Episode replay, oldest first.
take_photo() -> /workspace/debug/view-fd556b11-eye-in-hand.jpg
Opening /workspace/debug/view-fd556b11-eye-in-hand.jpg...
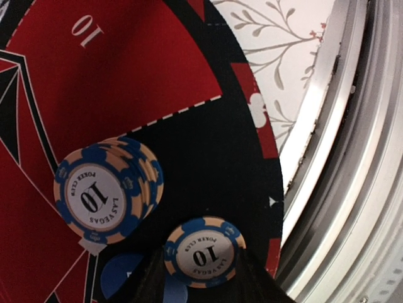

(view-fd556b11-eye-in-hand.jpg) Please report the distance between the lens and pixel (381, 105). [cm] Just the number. 9.6
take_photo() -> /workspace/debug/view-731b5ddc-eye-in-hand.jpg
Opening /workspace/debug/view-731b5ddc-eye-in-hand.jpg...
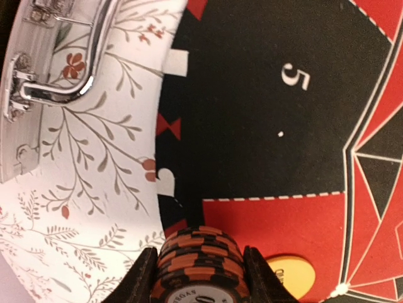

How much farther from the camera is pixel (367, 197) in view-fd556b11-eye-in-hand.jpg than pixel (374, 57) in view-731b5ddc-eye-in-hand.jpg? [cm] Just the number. 2.2
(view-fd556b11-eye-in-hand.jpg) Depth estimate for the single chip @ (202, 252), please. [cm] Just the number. 9.2
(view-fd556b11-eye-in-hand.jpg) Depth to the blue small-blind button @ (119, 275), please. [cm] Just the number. 9.5
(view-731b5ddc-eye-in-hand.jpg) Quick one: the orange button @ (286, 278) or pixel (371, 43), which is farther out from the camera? orange button @ (286, 278)
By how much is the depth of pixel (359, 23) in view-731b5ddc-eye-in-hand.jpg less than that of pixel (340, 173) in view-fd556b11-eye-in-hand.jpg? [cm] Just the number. 2.8
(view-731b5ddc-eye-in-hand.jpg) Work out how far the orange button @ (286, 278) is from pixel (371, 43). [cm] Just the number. 14.3
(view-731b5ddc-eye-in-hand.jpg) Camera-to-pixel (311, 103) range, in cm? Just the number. 8.9
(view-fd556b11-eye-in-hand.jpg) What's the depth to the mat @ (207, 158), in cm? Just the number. 9.5
